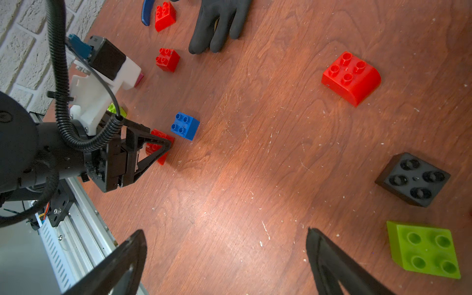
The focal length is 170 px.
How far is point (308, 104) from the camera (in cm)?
20.3
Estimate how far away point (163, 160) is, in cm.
27.3
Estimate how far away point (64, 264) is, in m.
0.31
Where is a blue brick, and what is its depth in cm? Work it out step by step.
Location: (185, 125)
Edge pixels: (174, 121), (196, 131)
Span in pixels = sqrt((196 - 174)**2 + (131 - 121)**2) = 24 px
True span ~ 3.7 cm
Depth = focal length * true span / span in pixels = 170 * 3.7 / 24 = 26.2 cm
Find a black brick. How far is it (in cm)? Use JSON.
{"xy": [413, 179], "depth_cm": 14.0}
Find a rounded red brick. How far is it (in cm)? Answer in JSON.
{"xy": [351, 76], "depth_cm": 17.3}
